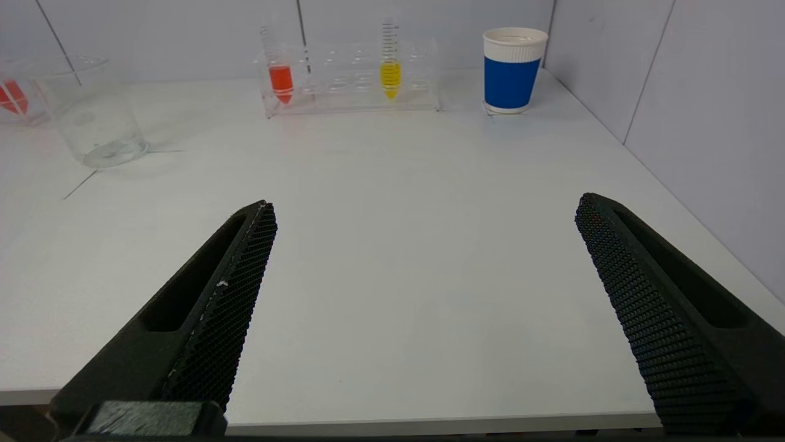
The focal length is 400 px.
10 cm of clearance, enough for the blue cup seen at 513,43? yes
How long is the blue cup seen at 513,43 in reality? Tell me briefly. It measures roughly 10.7 cm.
